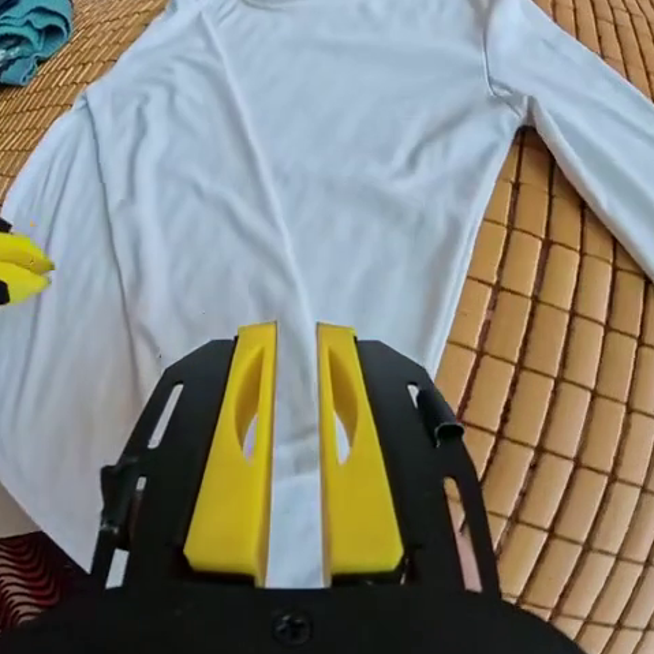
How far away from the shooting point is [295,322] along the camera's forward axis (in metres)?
0.227

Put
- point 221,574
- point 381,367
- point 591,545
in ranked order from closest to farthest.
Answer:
point 221,574, point 381,367, point 591,545

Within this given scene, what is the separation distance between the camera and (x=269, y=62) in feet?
1.027

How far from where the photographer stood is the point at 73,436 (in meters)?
0.235

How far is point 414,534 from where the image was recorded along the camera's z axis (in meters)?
0.062

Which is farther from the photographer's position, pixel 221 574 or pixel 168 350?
pixel 168 350

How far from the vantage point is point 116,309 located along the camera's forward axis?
25.6 centimetres

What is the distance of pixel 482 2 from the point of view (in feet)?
0.923

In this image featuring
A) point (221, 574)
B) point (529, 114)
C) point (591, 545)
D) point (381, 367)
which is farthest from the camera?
point (529, 114)

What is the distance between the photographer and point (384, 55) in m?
0.289

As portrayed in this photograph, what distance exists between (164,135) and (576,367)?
1.201ft

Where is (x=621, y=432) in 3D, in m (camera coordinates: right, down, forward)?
(0.171, 0.060, 0.180)

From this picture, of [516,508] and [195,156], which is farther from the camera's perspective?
[195,156]

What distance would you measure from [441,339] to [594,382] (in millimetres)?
96

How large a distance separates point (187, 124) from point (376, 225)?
20.5 cm

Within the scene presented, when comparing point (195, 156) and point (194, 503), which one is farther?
point (195, 156)

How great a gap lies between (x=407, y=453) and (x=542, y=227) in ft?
0.684

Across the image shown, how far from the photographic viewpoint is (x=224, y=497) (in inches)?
2.60

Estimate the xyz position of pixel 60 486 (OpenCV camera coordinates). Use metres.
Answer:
(-0.196, 0.121, 0.228)

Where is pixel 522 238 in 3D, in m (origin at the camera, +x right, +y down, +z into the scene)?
(0.123, -0.055, 0.221)

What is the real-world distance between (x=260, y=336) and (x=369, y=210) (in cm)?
16.2

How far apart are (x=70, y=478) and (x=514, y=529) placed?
0.293 m

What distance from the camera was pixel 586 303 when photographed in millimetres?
203
